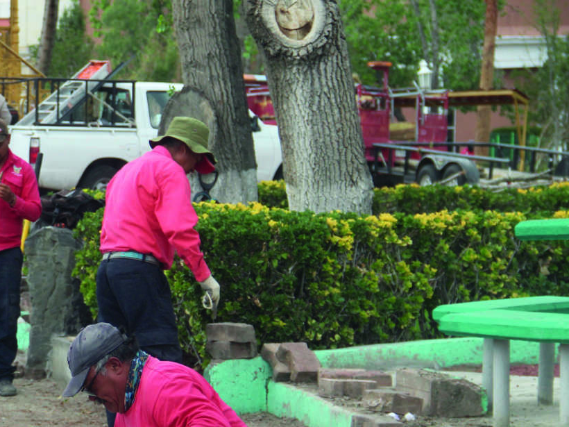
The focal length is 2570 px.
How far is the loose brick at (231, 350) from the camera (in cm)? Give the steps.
Edges: (206, 351), (257, 351)
Physical size ≈ 29.3 cm
Size in the image = 257 - 206 = 51 px
Depth = focal length · physical size / size in the image = 2570 · 29.3 / 51 = 1476.5 cm
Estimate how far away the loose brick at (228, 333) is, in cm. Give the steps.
Edges: (205, 331), (255, 333)
Physical size ≈ 28.3 cm
Size in the image = √((255 - 205)² + (333 - 331)²) = 50 px
Depth = focal length · physical size / size in the image = 2570 · 28.3 / 50 = 1454.6 cm
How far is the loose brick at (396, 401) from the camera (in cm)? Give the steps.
Edges: (362, 397), (423, 404)
Physical size ≈ 30.9 cm
Size in the image = √((423 - 362)² + (404 - 397)²) = 61 px
Depth = focal length · physical size / size in the image = 2570 · 30.9 / 61 = 1301.9 cm
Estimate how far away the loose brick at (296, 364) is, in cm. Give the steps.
Edges: (278, 362), (319, 362)
Physical size ≈ 23.6 cm
Size in the image = 319 - 278 = 41 px
Depth = focal length · physical size / size in the image = 2570 · 23.6 / 41 = 1479.3 cm
